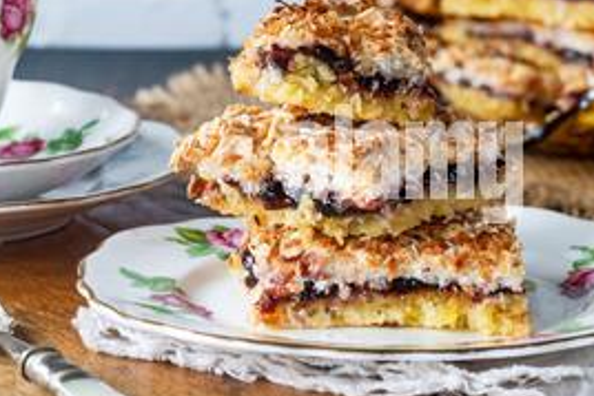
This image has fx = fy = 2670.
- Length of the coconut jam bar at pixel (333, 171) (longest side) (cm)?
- 9.0 cm.
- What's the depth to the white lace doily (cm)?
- 68.8 cm.
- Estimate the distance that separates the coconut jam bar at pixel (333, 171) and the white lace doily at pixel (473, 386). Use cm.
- 7.7 cm.
